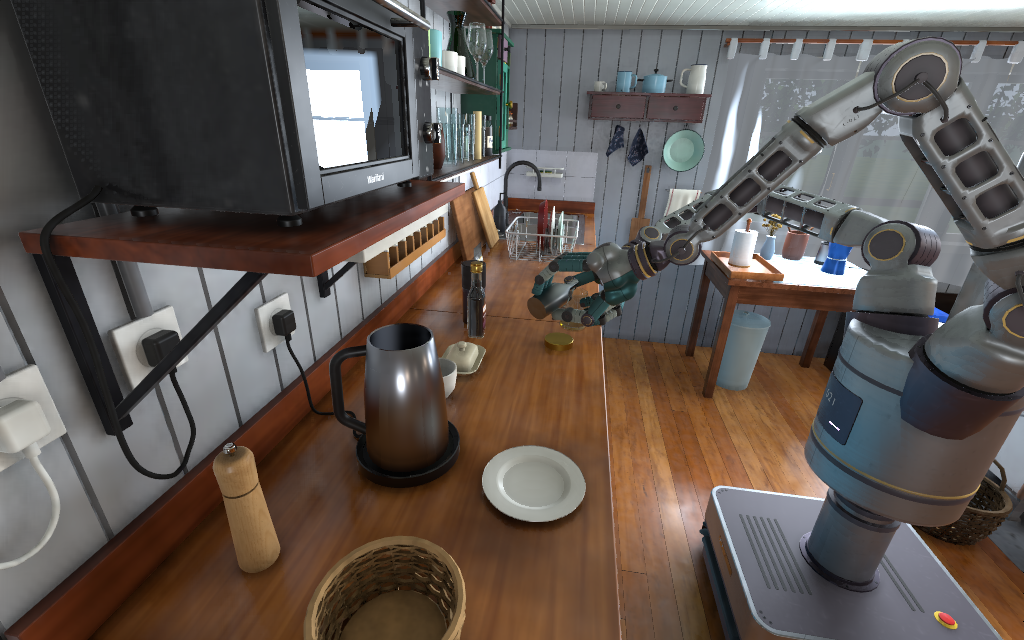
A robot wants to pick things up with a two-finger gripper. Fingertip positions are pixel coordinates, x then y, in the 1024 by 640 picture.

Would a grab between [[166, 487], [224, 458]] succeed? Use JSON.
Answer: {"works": false, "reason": "slips"}

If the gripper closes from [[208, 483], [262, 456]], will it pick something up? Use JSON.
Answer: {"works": true}

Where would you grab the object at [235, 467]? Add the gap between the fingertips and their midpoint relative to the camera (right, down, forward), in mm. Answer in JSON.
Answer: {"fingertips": [[204, 479], [263, 458]], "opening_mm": 62, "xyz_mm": [-332, 178, 536]}

